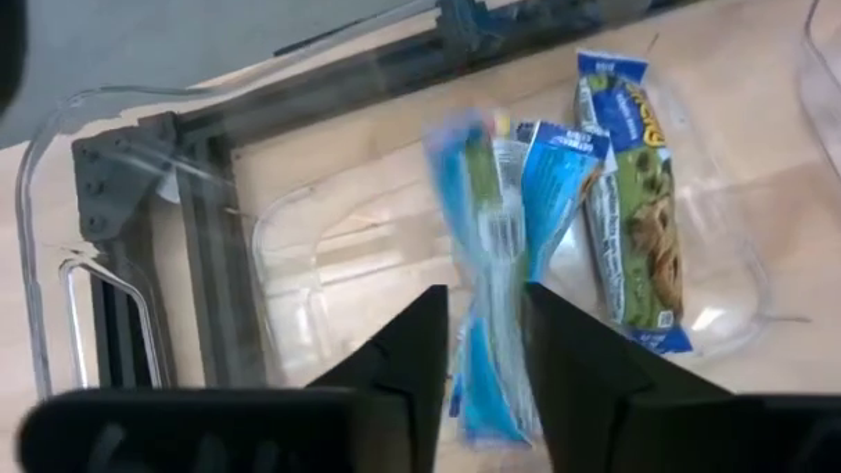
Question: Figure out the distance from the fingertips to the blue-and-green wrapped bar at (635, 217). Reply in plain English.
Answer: The blue-and-green wrapped bar at (635, 217) lies roughly 4.0 inches from the fingertips.

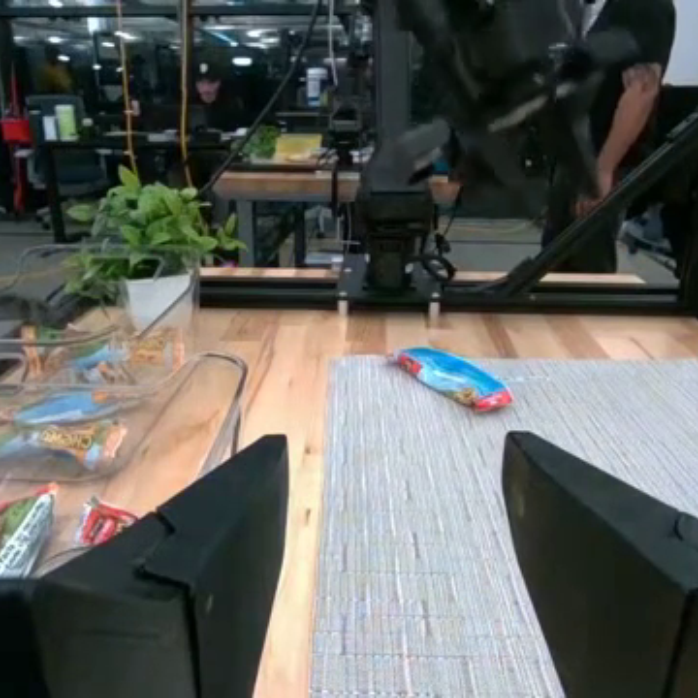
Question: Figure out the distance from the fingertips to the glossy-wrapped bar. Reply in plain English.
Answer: The glossy-wrapped bar lies roughly 17.4 inches from the fingertips.

